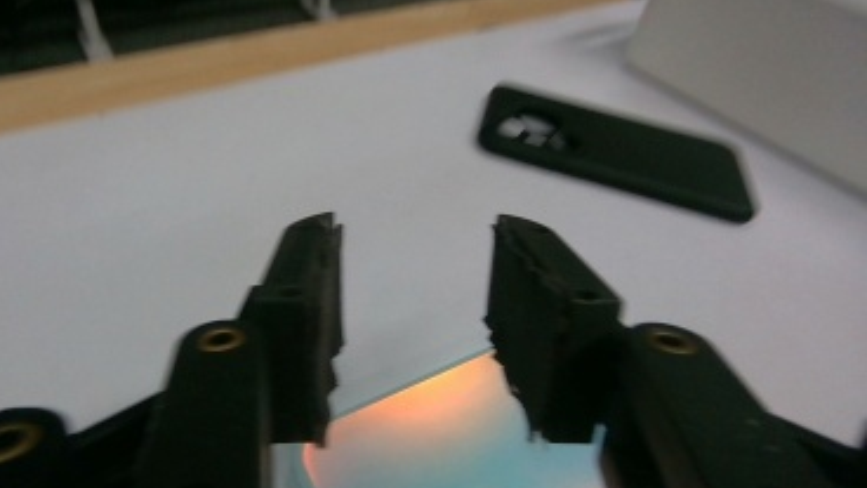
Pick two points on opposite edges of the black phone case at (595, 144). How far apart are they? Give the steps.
Real span ≈ 16.0 cm
Edges: (486, 114), (747, 188)
Apparent span = √((747 − 486)² + (188 − 114)²) = 271 px
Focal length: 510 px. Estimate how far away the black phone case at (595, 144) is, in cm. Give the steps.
Distance = focal length × real span ÷ apparent span = 510 × 16.0 ÷ 271 = 30.1 cm
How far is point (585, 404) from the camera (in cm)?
7.9
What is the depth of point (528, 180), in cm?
29.8
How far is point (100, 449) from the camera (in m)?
0.064
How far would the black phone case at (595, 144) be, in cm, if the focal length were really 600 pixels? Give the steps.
Distance = focal length × real span ÷ apparent span = 600 × 16.0 ÷ 271 = 35.4 cm
